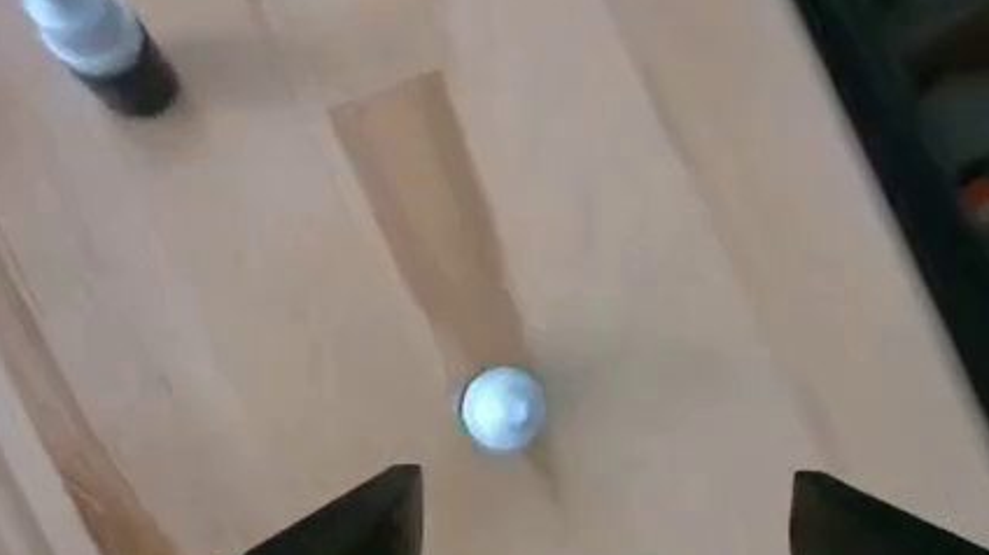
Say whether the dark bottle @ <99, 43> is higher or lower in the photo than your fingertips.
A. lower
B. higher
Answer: B. higher
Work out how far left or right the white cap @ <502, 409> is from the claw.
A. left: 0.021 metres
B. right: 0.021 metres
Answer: A. left: 0.021 metres
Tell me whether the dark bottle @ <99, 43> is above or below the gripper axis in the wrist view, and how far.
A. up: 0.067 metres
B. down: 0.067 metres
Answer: A. up: 0.067 metres
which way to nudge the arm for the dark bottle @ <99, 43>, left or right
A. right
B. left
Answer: B. left
